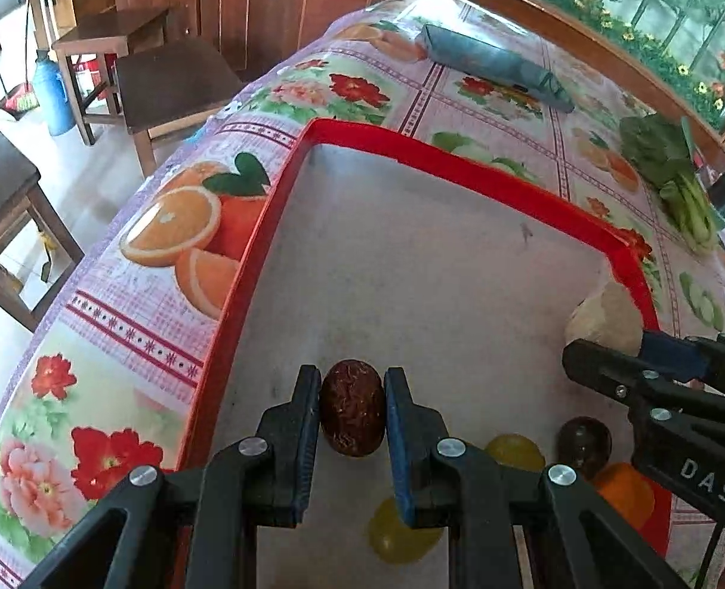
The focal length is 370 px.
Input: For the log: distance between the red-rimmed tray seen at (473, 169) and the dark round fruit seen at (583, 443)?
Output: ~13.4 centimeters.
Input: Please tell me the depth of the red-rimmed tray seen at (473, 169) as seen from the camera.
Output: ~16.5 centimeters.
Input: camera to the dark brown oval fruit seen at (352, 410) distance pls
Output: ~10.9 centimeters.
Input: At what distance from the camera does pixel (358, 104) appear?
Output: ~21.1 centimeters.
